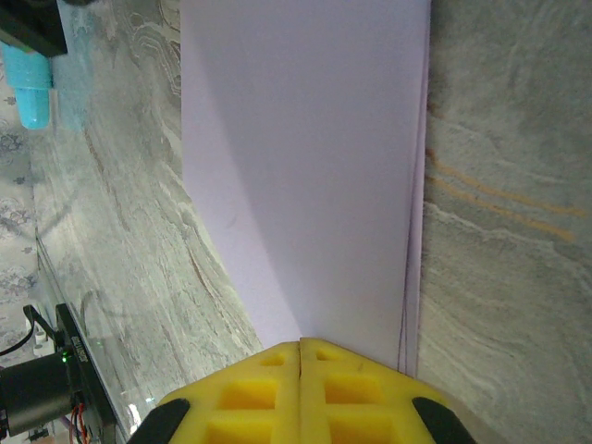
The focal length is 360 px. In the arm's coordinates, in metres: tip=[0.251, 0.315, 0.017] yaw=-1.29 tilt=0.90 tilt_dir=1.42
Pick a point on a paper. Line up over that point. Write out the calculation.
Paper: pixel (302, 96)
Going straight down, the gripper lands at: (315, 352)
Error right in the image ≈ 0.001 m
Error up in the image ≈ 0.066 m
Image right, in the arm's axes = (cos(yaw), sin(yaw)) = (cos(-1.29), sin(-1.29)) = (0.277, -0.961)
Image up, in the arm's axes = (-sin(yaw), cos(yaw)) = (0.961, 0.277)
Move = error right × image right + error up × image up = 0.001 × (0.277, -0.961) + 0.066 × (0.961, 0.277) = (0.064, 0.017) m
Goal = tip + move = (0.251, 0.315) + (0.064, 0.017) = (0.315, 0.332) m
Length of the move = √(0.064² + 0.017²) = 0.066 m
Lined up to begin with (within 0.02 m)? 0.066 ≥ 0.02, so no
